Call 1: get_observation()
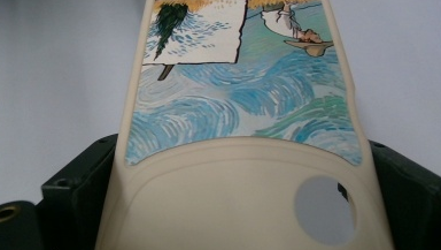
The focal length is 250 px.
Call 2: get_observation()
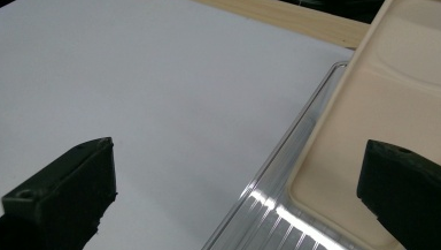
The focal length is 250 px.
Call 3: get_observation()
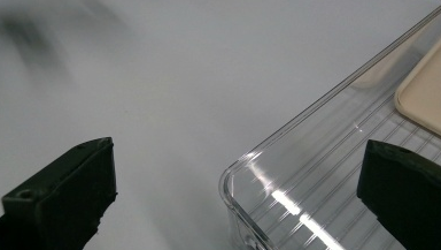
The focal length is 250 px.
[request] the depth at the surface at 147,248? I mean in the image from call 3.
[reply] Roughly 15.6 cm from the viewpoint.
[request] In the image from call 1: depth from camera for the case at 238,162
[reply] It's about 6.9 cm away.
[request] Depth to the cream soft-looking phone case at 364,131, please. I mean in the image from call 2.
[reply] The cream soft-looking phone case at 364,131 sits about 17.7 cm away.
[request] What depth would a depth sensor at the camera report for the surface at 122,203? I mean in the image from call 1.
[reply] 6.5 cm or so.
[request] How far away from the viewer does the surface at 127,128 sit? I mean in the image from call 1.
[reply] I'd estimate 7.4 cm.
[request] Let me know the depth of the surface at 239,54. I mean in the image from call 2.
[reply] 30.9 cm.
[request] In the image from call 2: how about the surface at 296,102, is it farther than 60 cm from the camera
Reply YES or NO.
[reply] NO
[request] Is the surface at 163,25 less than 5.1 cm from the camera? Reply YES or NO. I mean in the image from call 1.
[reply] NO
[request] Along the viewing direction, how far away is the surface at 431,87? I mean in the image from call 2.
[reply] Somewhere near 16.3 cm.
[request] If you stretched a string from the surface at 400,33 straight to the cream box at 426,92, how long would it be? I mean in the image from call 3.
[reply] Close to 10.6 cm.
